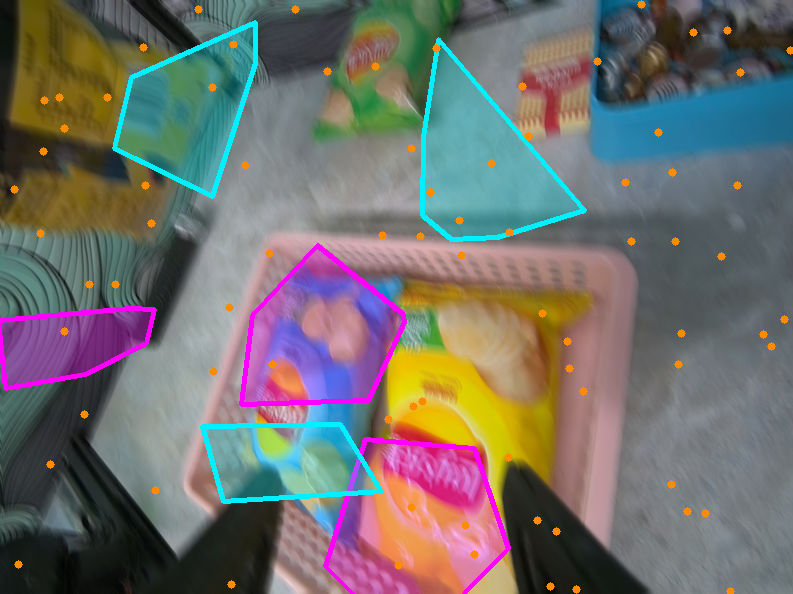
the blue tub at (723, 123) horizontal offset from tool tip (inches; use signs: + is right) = 9.3
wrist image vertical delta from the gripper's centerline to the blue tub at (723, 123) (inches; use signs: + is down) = -3.3
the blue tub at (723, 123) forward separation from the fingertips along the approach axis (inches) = 7.8
